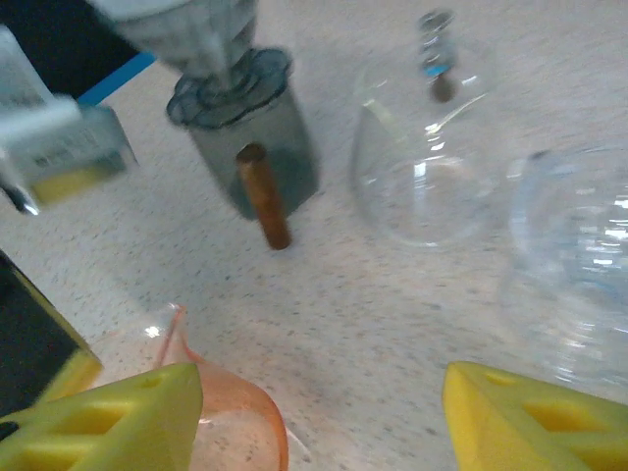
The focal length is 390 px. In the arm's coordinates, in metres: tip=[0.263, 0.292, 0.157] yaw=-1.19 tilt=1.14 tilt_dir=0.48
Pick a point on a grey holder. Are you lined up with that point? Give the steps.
Grey holder: pixel (285, 147)
Spot straight below the gripper: (378, 467)
Gap right in the image: about -0.041 m
Gap up in the image: about 0.199 m
Image right, in the arm's axes = (cos(yaw), sin(yaw)) = (cos(-1.19), sin(-1.19)) = (0.372, -0.928)
Image up, in the arm's axes = (-sin(yaw), cos(yaw)) = (0.928, 0.372)
Move = gap right * image right + gap up * image up = -0.041 * (0.372, -0.928) + 0.199 * (0.928, 0.372) = (0.169, 0.112) m
Target = tip + move = (0.263, 0.292) + (0.169, 0.112) = (0.432, 0.404) m
Length of the move = sqrt(0.169^2 + 0.112^2) = 0.203 m
Lined up (within 0.02 m)? 0.203 >= 0.02, so no
